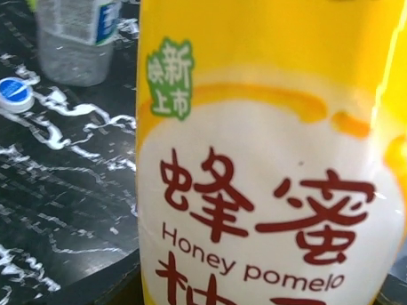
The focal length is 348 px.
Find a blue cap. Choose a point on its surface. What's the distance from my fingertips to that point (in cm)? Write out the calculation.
Where the fingertips would meet: at (244, 244), depth ≈ 14.9 cm
Blue cap: at (13, 91), depth ≈ 33.0 cm
Ahead = object depth - fingertip depth = 33.0 - 14.9 = 18.1 cm
Right of the fingertips ≈ -22.5 cm
Down from the fingertips ≈ -12.3 cm
Distance = sqrt(ahead^2 + right^2 + down^2) = sqrt(18.1^2 + (-22.5)^2 + (-12.3)^2) = 31.4 cm
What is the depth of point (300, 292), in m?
0.065
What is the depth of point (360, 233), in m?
0.060
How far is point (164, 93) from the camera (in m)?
0.059
